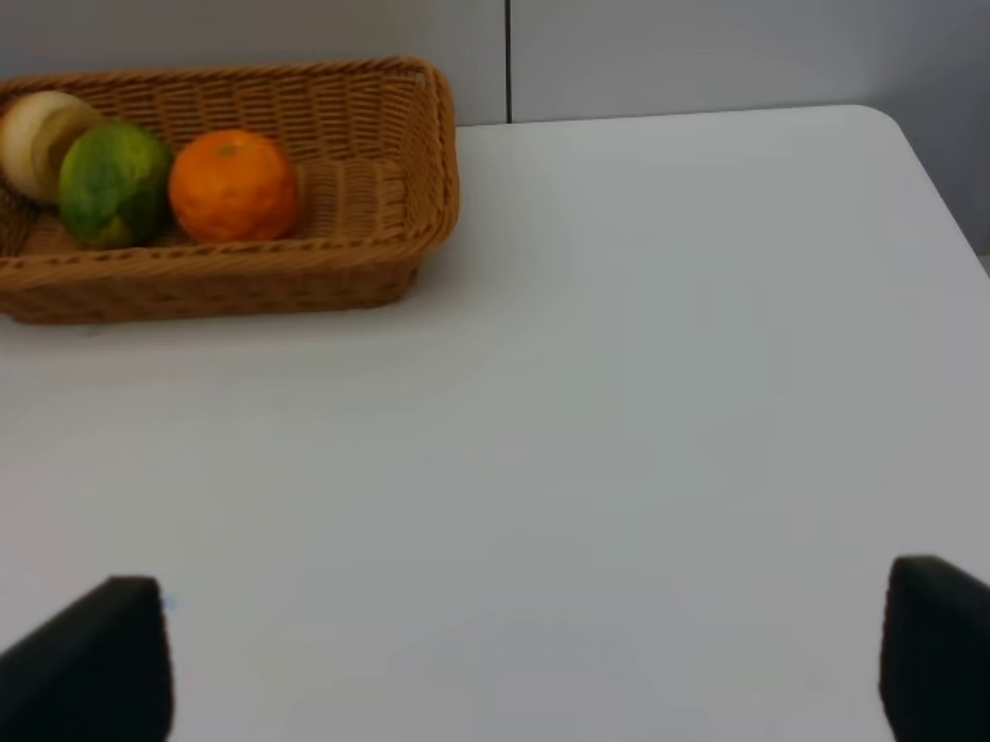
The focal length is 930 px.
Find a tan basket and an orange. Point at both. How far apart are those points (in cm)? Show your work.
Tan basket: at (365, 127), depth ≈ 61.9 cm
Orange: at (232, 181), depth ≈ 52.7 cm
Offset across the image ≈ 8.3 cm
Depth offset = 61.9 - 52.7 = 9.2 cm
Distance = √(offset across the image² + depth offset²) = √(8.3² + 9.2²) = 12.4 cm
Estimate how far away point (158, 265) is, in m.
0.479
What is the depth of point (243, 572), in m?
0.430
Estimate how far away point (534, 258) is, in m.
0.573
